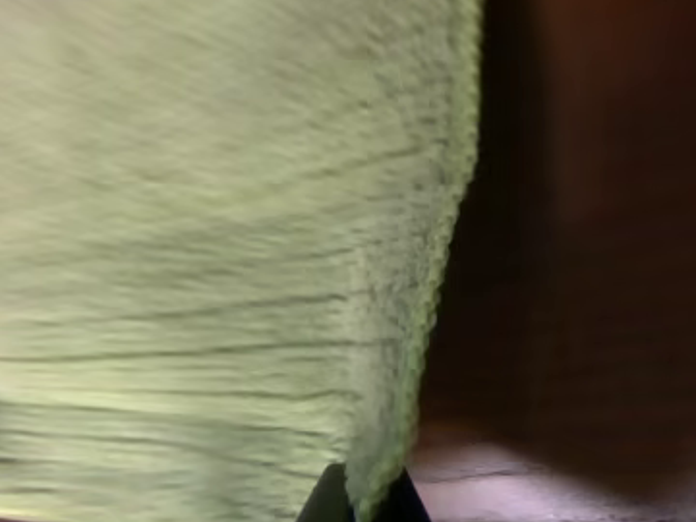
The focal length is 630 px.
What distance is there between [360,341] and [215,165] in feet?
0.146

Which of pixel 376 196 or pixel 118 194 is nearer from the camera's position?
pixel 376 196

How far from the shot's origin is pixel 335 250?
0.380 ft

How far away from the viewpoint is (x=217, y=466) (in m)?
0.138

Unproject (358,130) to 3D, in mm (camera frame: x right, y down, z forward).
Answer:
(2, -22, 109)

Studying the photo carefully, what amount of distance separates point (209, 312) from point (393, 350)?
1.64 inches

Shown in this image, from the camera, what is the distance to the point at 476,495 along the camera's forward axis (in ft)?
0.355

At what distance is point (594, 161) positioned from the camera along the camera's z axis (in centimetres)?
9.1

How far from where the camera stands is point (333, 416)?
0.396ft

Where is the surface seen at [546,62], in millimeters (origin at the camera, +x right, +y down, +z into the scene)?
(29, -29, 93)

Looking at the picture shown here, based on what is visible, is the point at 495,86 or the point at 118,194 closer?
the point at 495,86

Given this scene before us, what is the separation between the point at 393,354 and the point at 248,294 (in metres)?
0.033

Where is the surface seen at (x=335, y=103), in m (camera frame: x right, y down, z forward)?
(-0.002, -0.027, 0.110)

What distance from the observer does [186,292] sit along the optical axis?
133 millimetres

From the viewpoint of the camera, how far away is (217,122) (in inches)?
4.78

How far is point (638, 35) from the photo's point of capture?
86mm

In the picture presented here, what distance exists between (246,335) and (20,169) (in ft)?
0.235

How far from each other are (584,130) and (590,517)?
2.40 inches

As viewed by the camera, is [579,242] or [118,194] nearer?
[579,242]

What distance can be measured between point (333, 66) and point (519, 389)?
0.063m

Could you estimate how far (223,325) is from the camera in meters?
0.130
